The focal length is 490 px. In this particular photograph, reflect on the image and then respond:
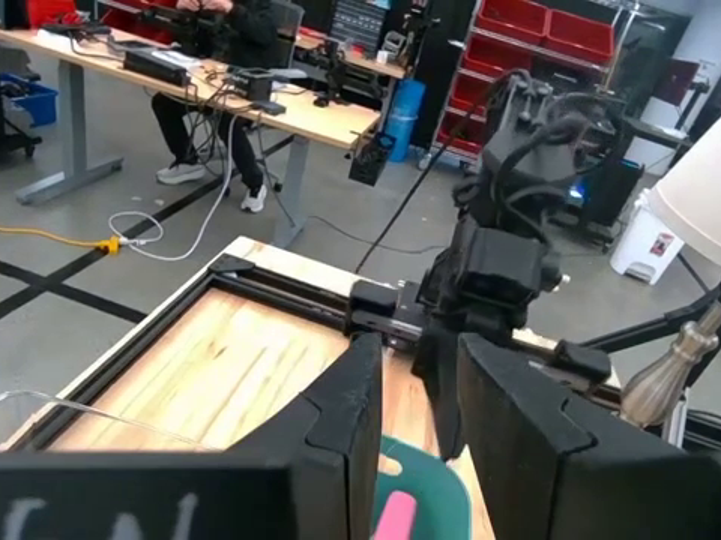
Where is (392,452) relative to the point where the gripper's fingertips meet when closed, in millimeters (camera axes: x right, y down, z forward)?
(18, 157, 359)

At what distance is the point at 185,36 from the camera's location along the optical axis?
2648 mm

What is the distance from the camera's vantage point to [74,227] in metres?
2.483

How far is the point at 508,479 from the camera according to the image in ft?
0.247

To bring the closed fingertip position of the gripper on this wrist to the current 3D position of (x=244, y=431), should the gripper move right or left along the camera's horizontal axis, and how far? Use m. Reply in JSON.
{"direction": "left", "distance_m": 0.152}

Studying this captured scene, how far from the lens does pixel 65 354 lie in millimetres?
1770

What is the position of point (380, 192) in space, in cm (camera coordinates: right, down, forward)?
(17.0, -62.4, 394.2)

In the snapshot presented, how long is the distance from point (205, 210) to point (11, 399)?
2638mm

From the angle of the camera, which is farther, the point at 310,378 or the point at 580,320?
the point at 580,320

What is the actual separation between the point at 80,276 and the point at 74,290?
0.323 ft

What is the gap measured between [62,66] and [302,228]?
151.6 centimetres

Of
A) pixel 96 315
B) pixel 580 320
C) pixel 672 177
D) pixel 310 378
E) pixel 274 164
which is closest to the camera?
pixel 672 177

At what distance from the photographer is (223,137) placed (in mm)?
2850

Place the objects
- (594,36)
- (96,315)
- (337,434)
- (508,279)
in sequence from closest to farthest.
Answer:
1. (337,434)
2. (508,279)
3. (96,315)
4. (594,36)

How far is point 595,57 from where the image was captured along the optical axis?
166.33 inches

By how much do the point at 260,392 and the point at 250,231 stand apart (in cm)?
232.8

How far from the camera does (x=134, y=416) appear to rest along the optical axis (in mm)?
566

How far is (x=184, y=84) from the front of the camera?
2095 millimetres

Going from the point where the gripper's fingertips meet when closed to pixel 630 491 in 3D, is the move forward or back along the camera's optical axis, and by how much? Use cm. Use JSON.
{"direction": "back", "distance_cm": 6.3}

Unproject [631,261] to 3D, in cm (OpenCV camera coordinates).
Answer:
(200.6, -6.1, 350.3)

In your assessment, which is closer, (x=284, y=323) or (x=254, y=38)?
(x=284, y=323)

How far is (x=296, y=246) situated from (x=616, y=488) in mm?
2859

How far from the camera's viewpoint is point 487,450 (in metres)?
0.085

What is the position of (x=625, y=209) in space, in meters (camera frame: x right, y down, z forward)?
(2.338, -0.535, 4.181)

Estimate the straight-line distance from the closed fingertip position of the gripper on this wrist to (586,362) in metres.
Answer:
0.260

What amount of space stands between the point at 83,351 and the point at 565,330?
238.5 cm

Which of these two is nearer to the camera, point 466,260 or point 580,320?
point 466,260
